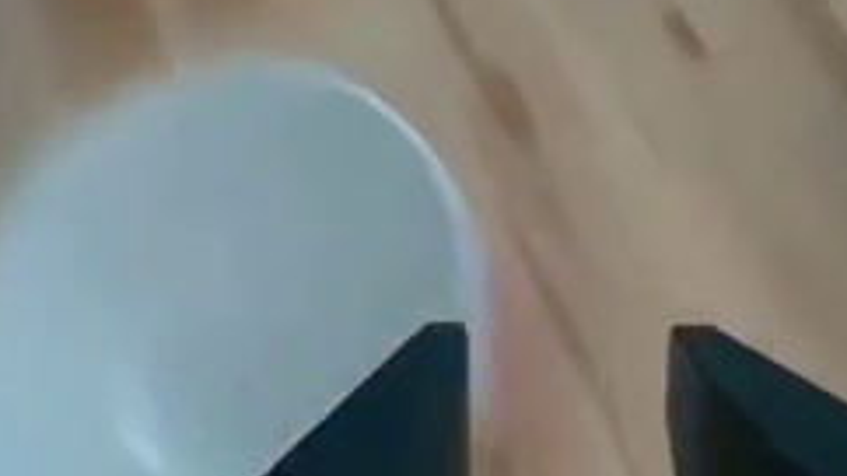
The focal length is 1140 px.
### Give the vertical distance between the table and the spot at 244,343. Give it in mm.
19 millimeters.

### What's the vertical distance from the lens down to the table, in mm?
360 millimeters.

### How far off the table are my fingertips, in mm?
251 millimeters.

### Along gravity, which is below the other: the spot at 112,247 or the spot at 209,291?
The spot at 209,291.

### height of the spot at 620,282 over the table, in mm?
0 millimeters.

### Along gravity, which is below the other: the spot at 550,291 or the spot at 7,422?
The spot at 550,291.

